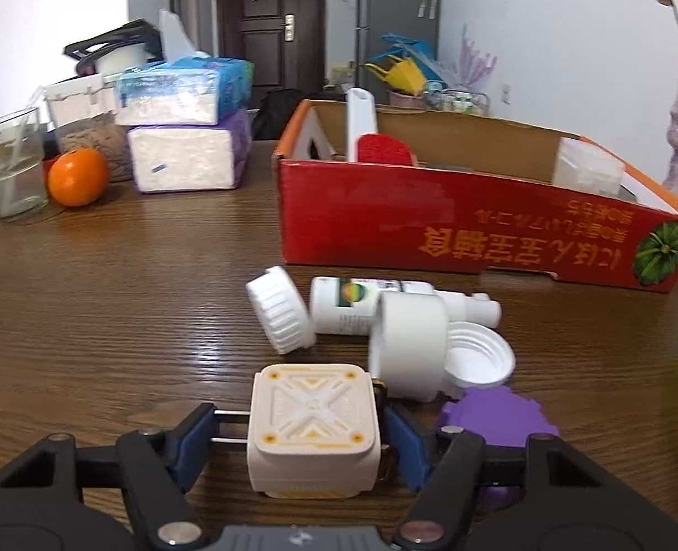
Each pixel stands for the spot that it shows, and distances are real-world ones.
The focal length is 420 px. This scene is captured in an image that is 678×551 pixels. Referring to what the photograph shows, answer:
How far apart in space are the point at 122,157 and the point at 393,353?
0.375 meters

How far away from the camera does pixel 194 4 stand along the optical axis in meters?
3.077

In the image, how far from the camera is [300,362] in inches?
7.58

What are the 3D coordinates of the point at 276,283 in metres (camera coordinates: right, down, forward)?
(-0.027, 0.003, 0.180)

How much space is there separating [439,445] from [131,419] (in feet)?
0.427

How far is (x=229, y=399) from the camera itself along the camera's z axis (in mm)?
171

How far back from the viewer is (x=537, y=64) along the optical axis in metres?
1.334

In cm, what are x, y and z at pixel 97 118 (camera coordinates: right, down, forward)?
(-24.6, -17.1, 35.8)

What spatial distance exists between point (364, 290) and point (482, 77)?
82.86 inches

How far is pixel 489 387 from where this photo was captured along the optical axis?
163 millimetres

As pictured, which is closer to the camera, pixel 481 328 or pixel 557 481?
pixel 557 481

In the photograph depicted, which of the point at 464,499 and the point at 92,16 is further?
the point at 92,16

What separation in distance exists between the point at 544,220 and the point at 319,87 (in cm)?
450.3

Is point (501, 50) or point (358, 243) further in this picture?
point (501, 50)

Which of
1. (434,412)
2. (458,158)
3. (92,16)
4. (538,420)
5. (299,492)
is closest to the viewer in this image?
(299,492)

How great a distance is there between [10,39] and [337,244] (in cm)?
312.5

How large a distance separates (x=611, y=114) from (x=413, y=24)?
6.603 feet

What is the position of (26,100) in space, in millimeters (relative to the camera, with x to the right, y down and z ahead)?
(-2096, -1279, 2065)

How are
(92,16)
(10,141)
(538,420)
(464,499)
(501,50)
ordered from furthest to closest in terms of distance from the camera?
(92,16) > (501,50) > (10,141) > (538,420) > (464,499)

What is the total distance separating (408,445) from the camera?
0.111 meters

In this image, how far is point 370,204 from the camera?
9.36 inches

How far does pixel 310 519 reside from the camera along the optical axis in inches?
4.95

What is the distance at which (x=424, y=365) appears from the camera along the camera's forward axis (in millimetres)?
151
